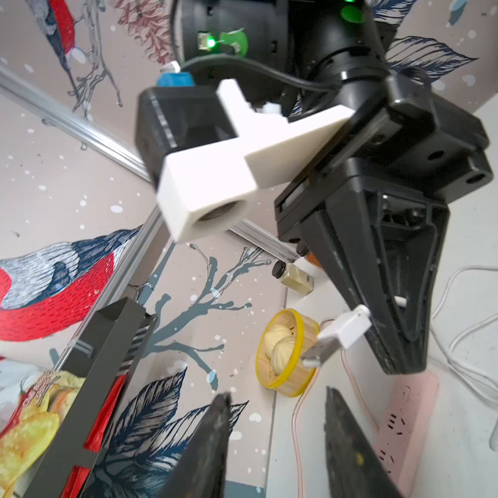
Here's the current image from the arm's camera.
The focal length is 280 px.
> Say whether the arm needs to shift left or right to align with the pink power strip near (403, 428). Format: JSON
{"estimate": "right"}
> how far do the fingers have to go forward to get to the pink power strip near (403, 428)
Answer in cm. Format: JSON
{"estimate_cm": 14.9}
